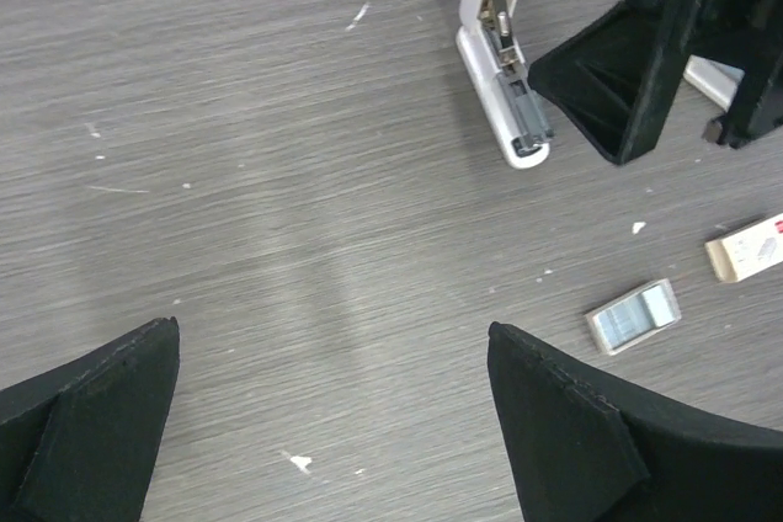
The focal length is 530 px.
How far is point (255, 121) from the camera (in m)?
0.342
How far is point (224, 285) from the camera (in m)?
0.335
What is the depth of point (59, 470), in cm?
8.6
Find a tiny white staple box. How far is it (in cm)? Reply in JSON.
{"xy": [760, 245], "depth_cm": 36.2}
